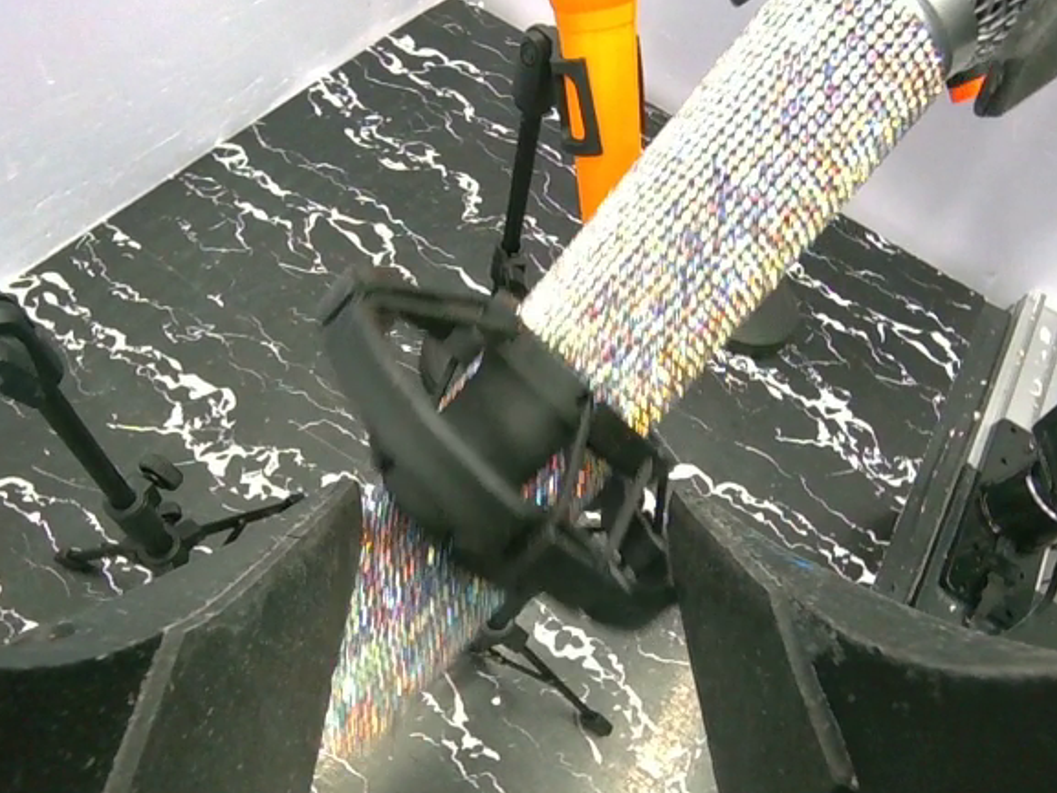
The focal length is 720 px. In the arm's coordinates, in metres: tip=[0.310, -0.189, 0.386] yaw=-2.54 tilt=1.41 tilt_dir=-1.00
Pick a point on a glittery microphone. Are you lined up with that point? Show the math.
Glittery microphone: pixel (847, 54)
Where the gripper would land if lowered straight down: (512, 503)
Gap right in the picture ≈ 0.050 m
Gap up in the picture ≈ 0.062 m
Picture right, in the arm's axes = (cos(yaw), sin(yaw)) = (cos(-2.54), sin(-2.54)) = (-0.824, -0.566)
Picture up, in the arm's axes = (-sin(yaw), cos(yaw)) = (0.566, -0.824)
Move = gap right × picture right + gap up × picture up = 0.050 × (-0.824, -0.566) + 0.062 × (0.566, -0.824) = (-0.006, -0.079) m
Goal = tip + move = (0.310, -0.189) + (-0.006, -0.079) = (0.304, -0.268) m
Length of the move = √((-0.006)² + (-0.079)²) = 0.079 m
Lined up (within 0.02 m)? 0.079 ≥ 0.02, so no
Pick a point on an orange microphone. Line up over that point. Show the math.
Orange microphone: pixel (594, 2)
Where the gripper would land if lowered straight down: (512, 503)
Gap right in the picture ≈ 0.037 m
Gap up in the picture ≈ 0.247 m
Picture right, in the arm's axes = (cos(yaw), sin(yaw)) = (cos(-2.54), sin(-2.54)) = (-0.824, -0.566)
Picture up, in the arm's axes = (-sin(yaw), cos(yaw)) = (0.566, -0.824)
Move = gap right × picture right + gap up × picture up = 0.037 × (-0.824, -0.566) + 0.247 × (0.566, -0.824) = (0.109, -0.224) m
Goal = tip + move = (0.310, -0.189) + (0.109, -0.224) = (0.419, -0.413) m
Length of the move = √(0.109² + (-0.224)²) = 0.249 m
Lined up before moving (within 0.02 m)? 0.249 ≥ 0.02, so no
